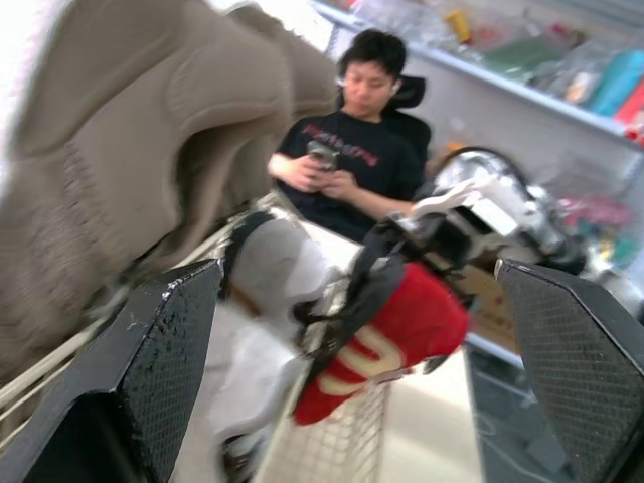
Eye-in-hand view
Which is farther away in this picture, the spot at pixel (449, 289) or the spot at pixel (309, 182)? the spot at pixel (309, 182)
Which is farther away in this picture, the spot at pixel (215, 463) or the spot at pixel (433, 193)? the spot at pixel (433, 193)
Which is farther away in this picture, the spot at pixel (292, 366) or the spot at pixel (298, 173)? the spot at pixel (298, 173)
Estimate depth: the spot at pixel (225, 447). 0.139 metres
